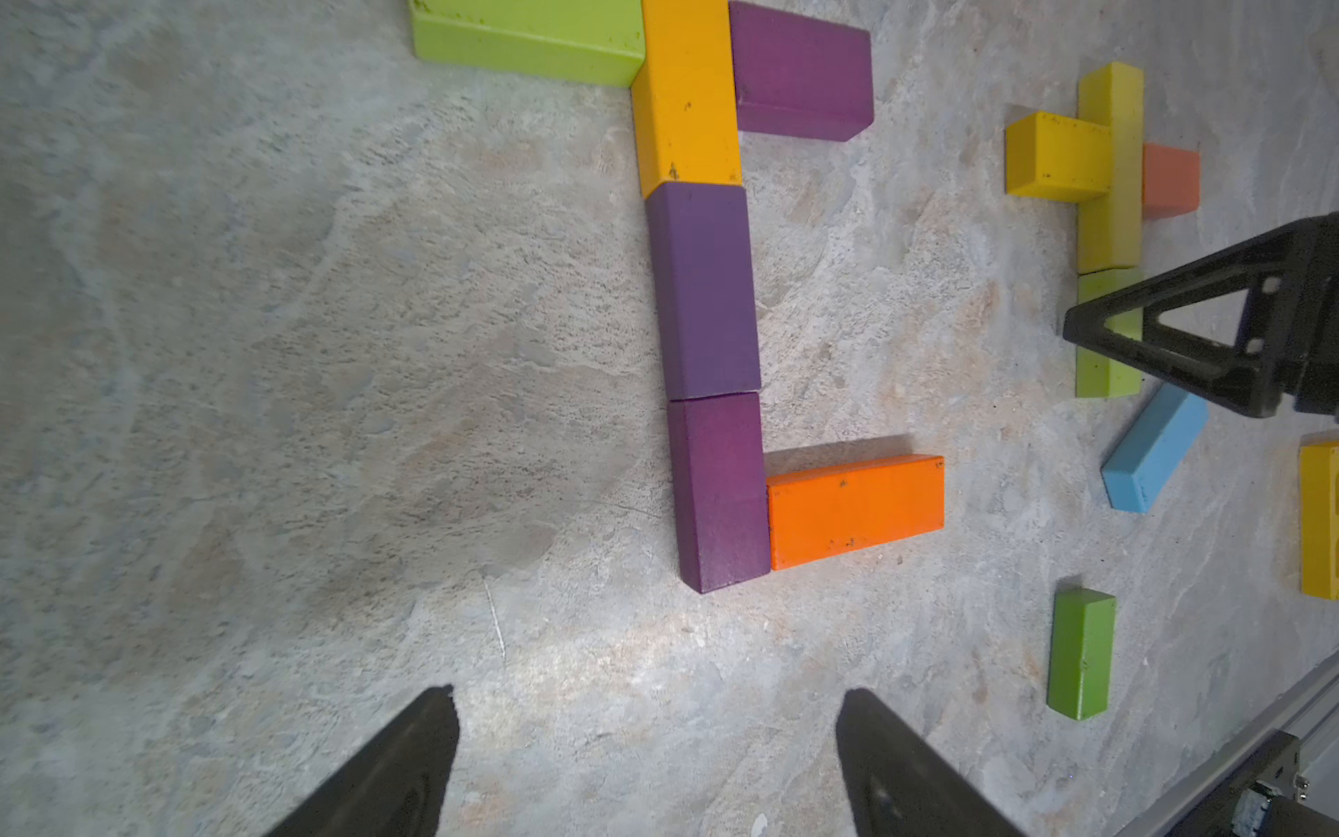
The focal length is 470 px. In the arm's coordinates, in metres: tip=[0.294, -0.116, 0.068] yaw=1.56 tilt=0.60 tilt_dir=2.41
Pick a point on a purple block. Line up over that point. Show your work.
Purple block: at (802, 59)
Spot straight below the gripper: (579, 609)
Gap right in the image ≈ 0.070 m
Gap up in the image ≈ 0.163 m
Image right, in the arm's axes = (cos(yaw), sin(yaw)) = (cos(1.56), sin(1.56)) = (0.011, 1.000)
Image up, in the arm's axes = (-sin(yaw), cos(yaw)) = (-1.000, 0.011)
Move = gap right · image right + gap up · image up = 0.070 · (0.011, 1.000) + 0.163 · (-1.000, 0.011) = (-0.162, 0.072) m
Target = tip + move = (0.294, -0.116) + (-0.162, 0.072) = (0.132, -0.044) m
Length of the move = √((-0.162)² + 0.072²) = 0.177 m
Already lined up (within 0.02 m)? 0.177 ≥ 0.02, so no
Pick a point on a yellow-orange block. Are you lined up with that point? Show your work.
Yellow-orange block: at (685, 120)
Spot straight below the gripper: (579, 609)
Gap right in the image ≈ 0.028 m
Gap up in the image ≈ 0.135 m
Image right, in the arm's axes = (cos(yaw), sin(yaw)) = (cos(1.56), sin(1.56)) = (0.011, 1.000)
Image up, in the arm's axes = (-sin(yaw), cos(yaw)) = (-1.000, 0.011)
Move = gap right · image right + gap up · image up = 0.028 · (0.011, 1.000) + 0.135 · (-1.000, 0.011) = (-0.135, 0.029) m
Target = tip + move = (0.294, -0.116) + (-0.135, 0.029) = (0.159, -0.087) m
Length of the move = √((-0.135)² + 0.029²) = 0.138 m
Lined up (within 0.02 m)? 0.138 ≥ 0.02, so no
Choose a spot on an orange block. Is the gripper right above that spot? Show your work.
Orange block: at (839, 510)
Spot straight below the gripper: (579, 609)
Gap right in the image ≈ 0.092 m
Gap up in the image ≈ 0.024 m
Image right, in the arm's axes = (cos(yaw), sin(yaw)) = (cos(1.56), sin(1.56)) = (0.011, 1.000)
Image up, in the arm's axes = (-sin(yaw), cos(yaw)) = (-1.000, 0.011)
Move = gap right · image right + gap up · image up = 0.092 · (0.011, 1.000) + 0.024 · (-1.000, 0.011) = (-0.023, 0.092) m
Target = tip + move = (0.294, -0.116) + (-0.023, 0.092) = (0.271, -0.024) m
Length of the move = √((-0.023)² + 0.092²) = 0.095 m
Lined up (within 0.02 m)? 0.095 ≥ 0.02, so no
